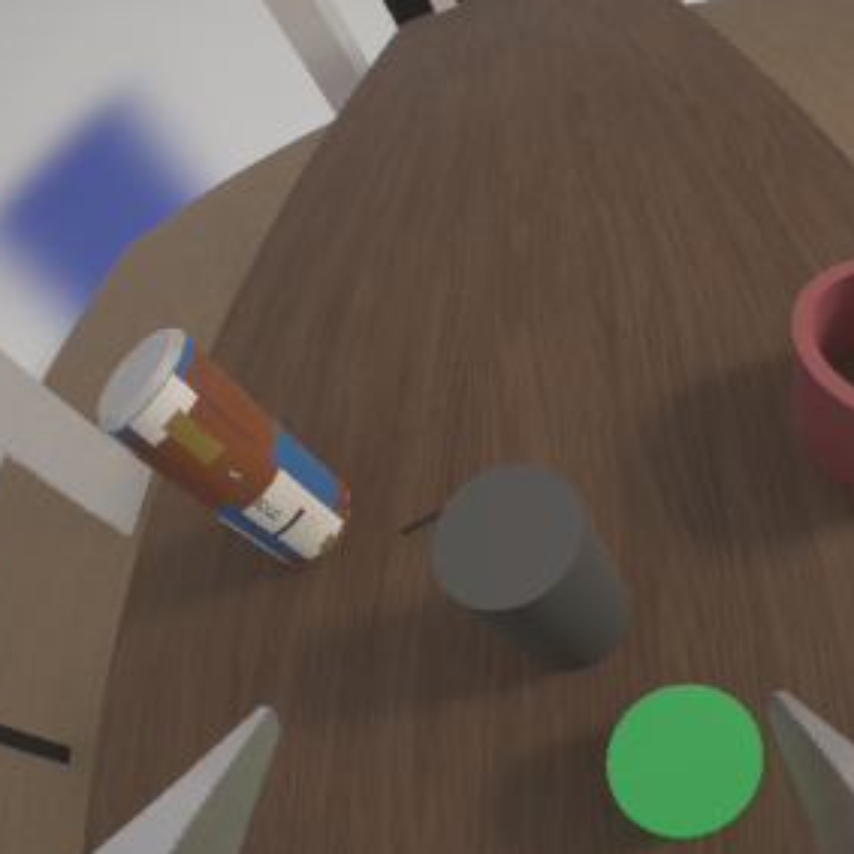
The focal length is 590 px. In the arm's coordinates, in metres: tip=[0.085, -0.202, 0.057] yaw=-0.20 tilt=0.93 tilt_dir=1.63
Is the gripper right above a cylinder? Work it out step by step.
Cylinder: at (683, 761)
Where the gripper would land if lowered vertically: (623, 766)
Offset right in the image ≈ 0.019 m
Offset up in the image ≈ -0.001 m
Image right, in the arm's axes = (cos(yaw), sin(yaw)) = (cos(-0.20), sin(-0.20)) = (0.980, -0.199)
Image up, in the arm's axes = (-sin(yaw), cos(yaw)) = (0.199, 0.980)
Move = offset right × image right + offset up × image up = 0.019 × (0.980, -0.199) + (-0.001) × (0.199, 0.980) = (0.018, -0.005) m
Goal = tip + move = (0.085, -0.202) + (0.018, -0.005) = (0.103, -0.207) m
Distance to move = √(0.018² + (-0.005)²) = 0.019 m
Lined up (within 0.02 m)? 0.019 < 0.02, so yes
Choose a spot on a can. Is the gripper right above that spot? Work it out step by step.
Can: at (221, 448)
Where the gripper would land if lowered vertically: (623, 766)
Offset right in the image ≈ -0.139 m
Offset up in the image ≈ 0.121 m
Image right, in the arm's axes = (cos(yaw), sin(yaw)) = (cos(-0.20), sin(-0.20)) = (0.980, -0.199)
Image up, in the arm's axes = (-sin(yaw), cos(yaw)) = (0.199, 0.980)
Move = offset right × image right + offset up × image up = -0.139 × (0.980, -0.199) + 0.121 × (0.199, 0.980) = (-0.112, 0.146) m
Goal = tip + move = (0.085, -0.202) + (-0.112, 0.146) = (-0.027, -0.056) m
Distance to move = √((-0.112)² + 0.146²) = 0.184 m
Lined up (within 0.02 m)? 0.184 ≥ 0.02, so no
